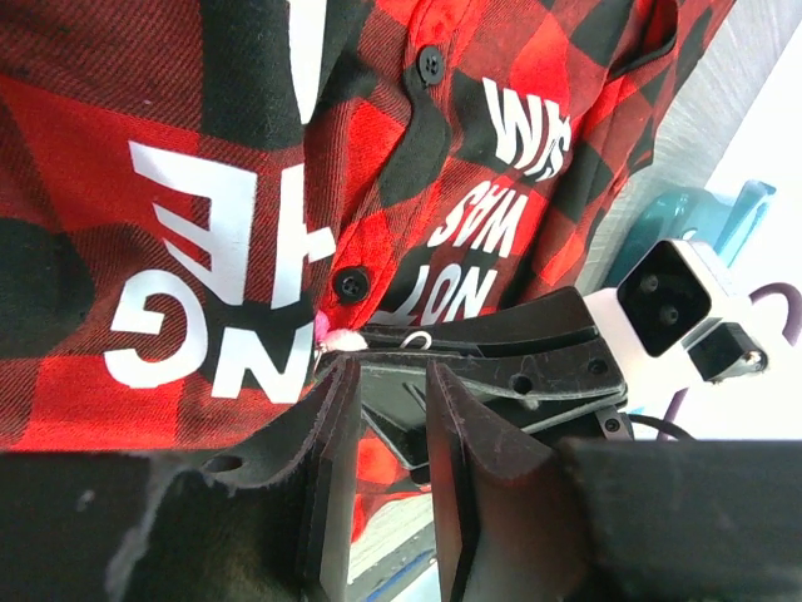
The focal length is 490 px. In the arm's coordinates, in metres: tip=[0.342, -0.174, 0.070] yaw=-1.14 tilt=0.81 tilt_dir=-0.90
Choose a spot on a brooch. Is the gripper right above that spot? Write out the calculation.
Brooch: at (346, 340)
Spot straight below the gripper: (315, 309)
Offset right in the picture ≈ 0.004 m
Offset up in the picture ≈ -0.011 m
Picture right, in the arm's axes = (cos(yaw), sin(yaw)) = (cos(-1.14), sin(-1.14)) = (0.418, -0.909)
Picture up, in the arm's axes = (-sin(yaw), cos(yaw)) = (0.909, 0.418)
Move = offset right * picture right + offset up * picture up = 0.004 * (0.418, -0.909) + (-0.011) * (0.909, 0.418) = (-0.008, -0.008) m
Target = tip + move = (0.342, -0.174) + (-0.008, -0.008) = (0.334, -0.182) m
Length of the move = sqrt((-0.008)^2 + (-0.008)^2) = 0.011 m
Lined up (within 0.02 m)? 0.011 < 0.02, so yes
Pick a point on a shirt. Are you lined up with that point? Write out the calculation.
Shirt: at (526, 75)
Spot straight below the gripper: (315, 309)
Offset right in the picture ≈ 0.135 m
Offset up in the picture ≈ 0.047 m
Picture right, in the arm's axes = (cos(yaw), sin(yaw)) = (cos(-1.14), sin(-1.14)) = (0.418, -0.909)
Picture up, in the arm's axes = (-sin(yaw), cos(yaw)) = (0.909, 0.418)
Move = offset right * picture right + offset up * picture up = 0.135 * (0.418, -0.909) + 0.047 * (0.909, 0.418) = (0.099, -0.103) m
Target = tip + move = (0.342, -0.174) + (0.099, -0.103) = (0.441, -0.277) m
Length of the move = sqrt(0.099^2 + (-0.103)^2) = 0.143 m
Lined up (within 0.02 m)? 0.143 >= 0.02, so no
